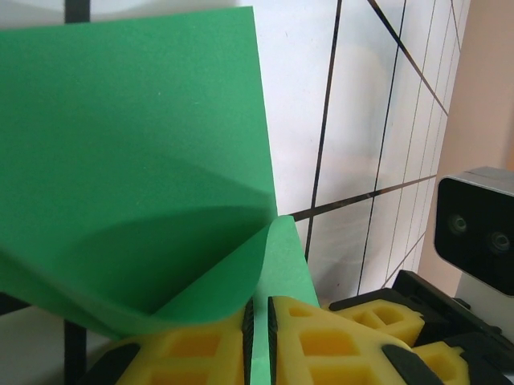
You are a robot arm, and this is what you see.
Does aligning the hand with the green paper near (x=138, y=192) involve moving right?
no
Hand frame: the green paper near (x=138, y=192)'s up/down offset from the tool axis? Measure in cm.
up: 4.5 centimeters
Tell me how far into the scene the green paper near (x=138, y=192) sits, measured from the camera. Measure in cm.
6.3 centimeters
